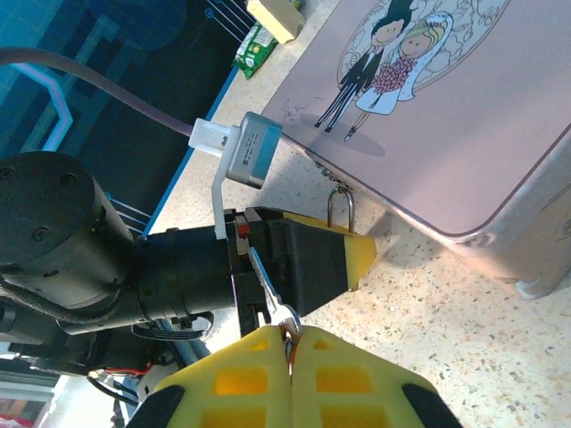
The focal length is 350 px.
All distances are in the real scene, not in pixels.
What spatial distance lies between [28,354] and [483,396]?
381 millimetres

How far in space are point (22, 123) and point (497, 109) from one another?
2.309 feet

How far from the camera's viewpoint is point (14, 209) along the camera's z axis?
142mm

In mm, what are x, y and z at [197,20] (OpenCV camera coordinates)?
(-182, -403, 709)

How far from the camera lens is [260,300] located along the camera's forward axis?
0.631ft

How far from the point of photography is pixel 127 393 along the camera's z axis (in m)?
0.46

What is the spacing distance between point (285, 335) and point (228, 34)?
798mm

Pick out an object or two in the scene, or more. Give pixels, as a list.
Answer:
- key (270, 294)

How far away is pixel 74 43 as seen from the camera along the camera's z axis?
23.75 inches

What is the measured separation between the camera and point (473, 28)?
0.18 meters

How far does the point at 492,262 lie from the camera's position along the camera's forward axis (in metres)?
0.14

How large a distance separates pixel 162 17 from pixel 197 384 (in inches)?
30.34

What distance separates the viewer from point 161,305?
8.02 inches

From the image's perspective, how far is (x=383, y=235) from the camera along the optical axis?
0.27 metres

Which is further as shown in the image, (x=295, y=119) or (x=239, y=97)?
(x=239, y=97)

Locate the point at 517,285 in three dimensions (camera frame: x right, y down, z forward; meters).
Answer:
(0.114, 0.034, 0.171)

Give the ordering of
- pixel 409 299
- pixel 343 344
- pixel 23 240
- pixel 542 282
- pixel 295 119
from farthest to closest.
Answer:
pixel 295 119 > pixel 409 299 > pixel 542 282 > pixel 23 240 > pixel 343 344

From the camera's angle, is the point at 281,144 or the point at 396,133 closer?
the point at 396,133
